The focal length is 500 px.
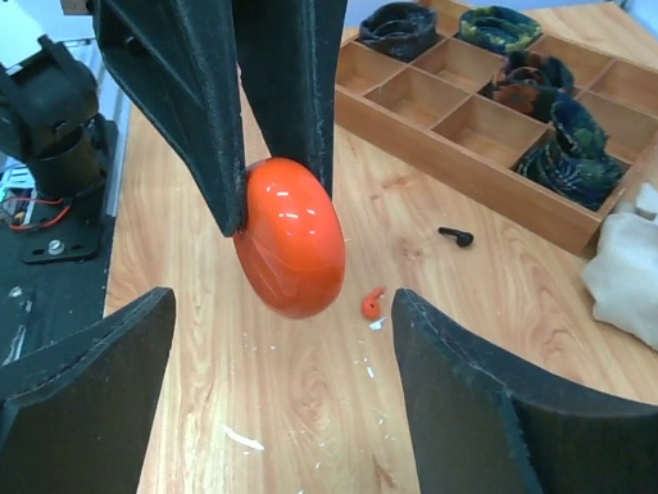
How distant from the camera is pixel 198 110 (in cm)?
13.8

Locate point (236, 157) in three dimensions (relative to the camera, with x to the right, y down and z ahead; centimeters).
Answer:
(-2.5, -2.4, 13.4)

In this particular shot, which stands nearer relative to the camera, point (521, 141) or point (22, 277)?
point (22, 277)

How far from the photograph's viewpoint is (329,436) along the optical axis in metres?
0.356

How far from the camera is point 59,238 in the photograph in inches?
17.96

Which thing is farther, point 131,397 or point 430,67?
point 430,67

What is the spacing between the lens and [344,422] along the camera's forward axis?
36.3cm

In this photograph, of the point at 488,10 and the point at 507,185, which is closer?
the point at 507,185

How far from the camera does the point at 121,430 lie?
0.104m

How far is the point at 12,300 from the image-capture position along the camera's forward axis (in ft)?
1.366

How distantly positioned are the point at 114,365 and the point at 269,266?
50 millimetres

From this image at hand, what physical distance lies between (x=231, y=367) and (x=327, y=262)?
0.280 meters

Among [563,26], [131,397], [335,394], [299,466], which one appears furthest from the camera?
[563,26]

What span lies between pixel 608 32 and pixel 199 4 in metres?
0.765

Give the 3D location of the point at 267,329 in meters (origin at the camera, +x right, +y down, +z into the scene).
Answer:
(-0.051, 0.067, 0.409)

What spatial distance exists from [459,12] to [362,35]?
168 millimetres

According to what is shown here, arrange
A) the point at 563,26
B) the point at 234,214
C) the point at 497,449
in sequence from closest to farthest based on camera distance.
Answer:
the point at 497,449, the point at 234,214, the point at 563,26

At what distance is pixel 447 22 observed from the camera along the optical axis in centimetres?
68.2

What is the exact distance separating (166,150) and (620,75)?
52.6 cm

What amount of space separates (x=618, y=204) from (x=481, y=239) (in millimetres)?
119

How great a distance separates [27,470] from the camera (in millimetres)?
68

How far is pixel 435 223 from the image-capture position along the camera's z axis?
1.581ft

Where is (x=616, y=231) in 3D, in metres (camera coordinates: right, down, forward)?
(0.225, -0.012, 0.401)
